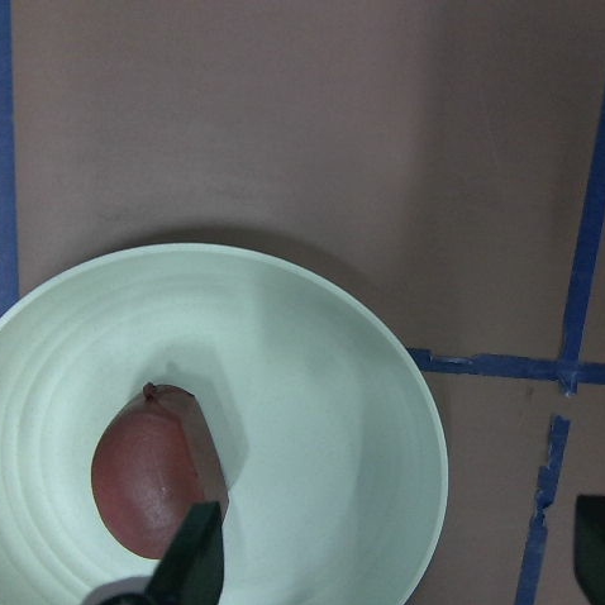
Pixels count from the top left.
What's the straight-line gap from fingertip to the pale green plate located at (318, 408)? 97 mm.
